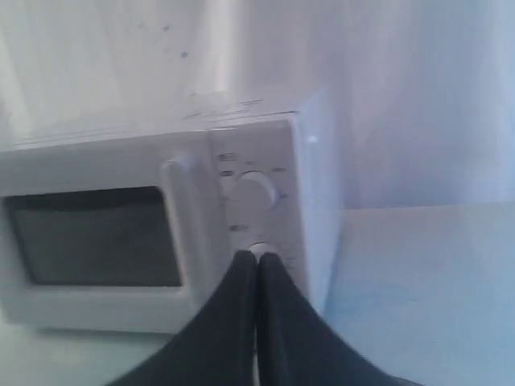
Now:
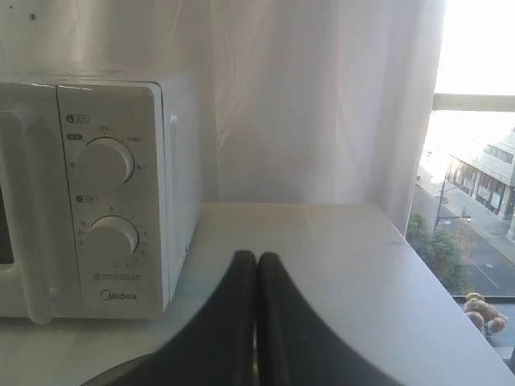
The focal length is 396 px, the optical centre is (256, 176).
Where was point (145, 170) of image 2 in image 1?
[289, 198]
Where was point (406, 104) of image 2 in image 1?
out of view
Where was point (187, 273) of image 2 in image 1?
[334, 289]
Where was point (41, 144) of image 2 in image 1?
[199, 181]
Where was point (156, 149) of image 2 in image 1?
[298, 178]
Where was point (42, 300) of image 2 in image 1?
hidden
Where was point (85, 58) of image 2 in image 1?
[226, 84]
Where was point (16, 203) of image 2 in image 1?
[183, 233]
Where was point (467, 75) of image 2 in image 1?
out of view
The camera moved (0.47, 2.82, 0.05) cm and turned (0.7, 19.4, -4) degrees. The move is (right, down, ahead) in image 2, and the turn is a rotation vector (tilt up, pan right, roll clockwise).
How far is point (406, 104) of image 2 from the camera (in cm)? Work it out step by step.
In image 1: out of view, so can't triangulate
Depth by eye: about 74.2 cm
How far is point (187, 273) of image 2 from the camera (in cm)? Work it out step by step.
In image 1: (334, 289)
Lens distortion: small
Without the rotation = (334, 289) rotated by (-0.7, -19.4, 4) degrees = (190, 294)
Parallax in y = 294 - 273 = 21 px
Pixels from centre = 294 - 176 = 118 px
Depth = (focal length * move down - pixels from centre * move ahead) / parallax = (396 * 2.82 - 118 * 0.05) / 21 = (1116.72 - 5.9) / 21 = 1110.82 / 21 = 52.9 cm
